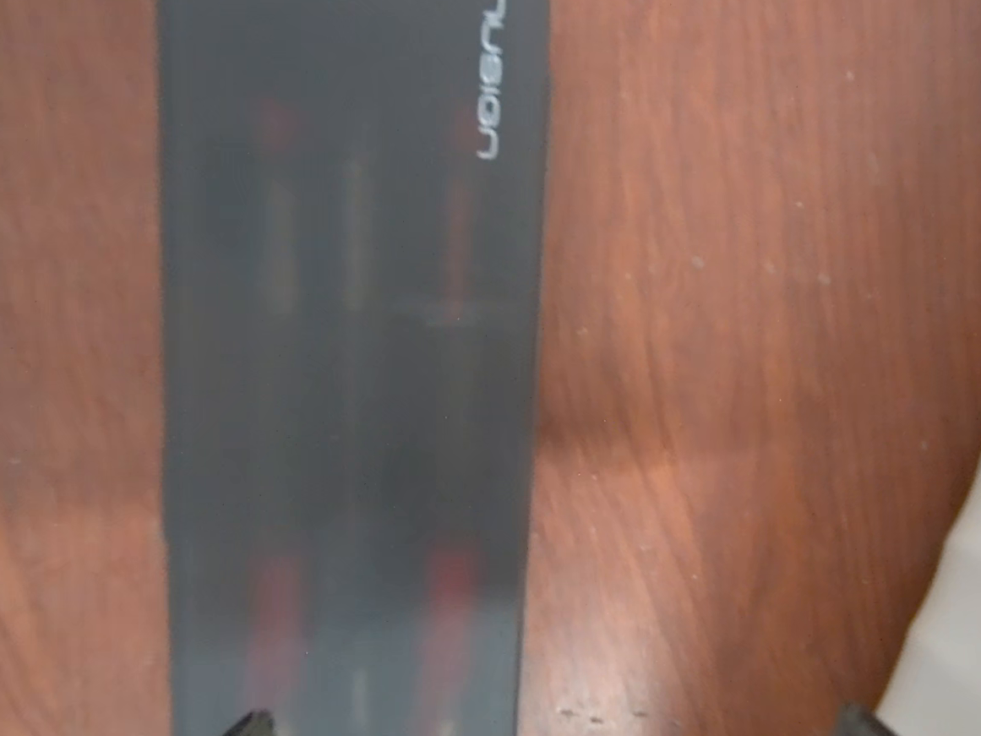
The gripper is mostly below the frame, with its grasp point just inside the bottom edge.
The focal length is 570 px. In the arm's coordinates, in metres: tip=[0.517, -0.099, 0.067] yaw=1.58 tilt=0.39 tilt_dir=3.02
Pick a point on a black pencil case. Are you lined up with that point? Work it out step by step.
Black pencil case: at (347, 320)
Spot straight below the gripper: (550, 603)
Error right in the image ≈ -0.038 m
Error up in the image ≈ 0.064 m
Image right, in the arm's axes = (cos(yaw), sin(yaw)) = (cos(1.58), sin(1.58)) = (-0.009, 1.000)
Image up, in the arm's axes = (-sin(yaw), cos(yaw)) = (-1.000, -0.009)
Move = error right × image right + error up × image up = -0.038 × (-0.009, 1.000) + 0.064 × (-1.000, -0.009) = (-0.064, -0.039) m
New position = tip + move = (0.517, -0.099) + (-0.064, -0.039) = (0.453, -0.138) m
Length of the move = √((-0.064)² + (-0.039)²) = 0.075 m
Lined up (within 0.02 m)? 0.075 ≥ 0.02, so no
